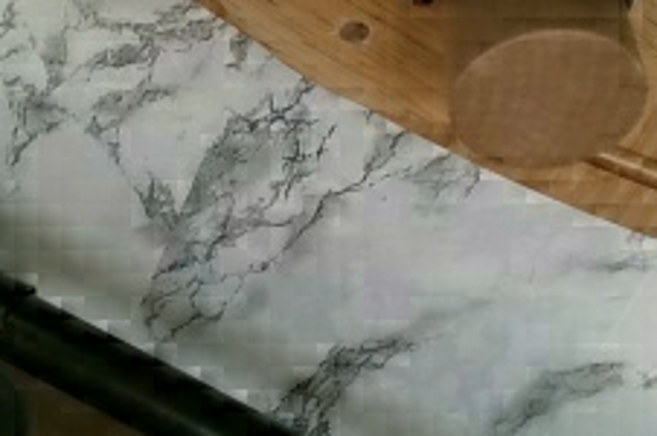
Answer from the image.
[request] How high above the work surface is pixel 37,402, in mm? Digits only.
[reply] 55
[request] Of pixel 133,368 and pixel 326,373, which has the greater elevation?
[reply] pixel 133,368
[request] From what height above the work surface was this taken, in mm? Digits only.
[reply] 311
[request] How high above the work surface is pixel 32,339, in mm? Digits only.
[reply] 85
